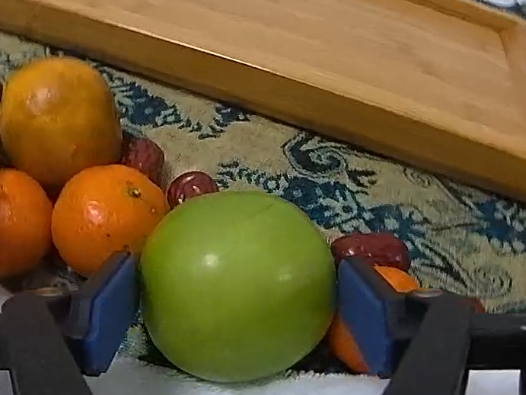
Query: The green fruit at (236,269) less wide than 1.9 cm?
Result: No
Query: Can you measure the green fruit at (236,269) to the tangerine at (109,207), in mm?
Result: 68 mm
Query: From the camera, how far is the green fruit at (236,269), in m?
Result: 0.126 m
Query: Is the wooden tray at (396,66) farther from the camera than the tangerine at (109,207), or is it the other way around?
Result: The wooden tray
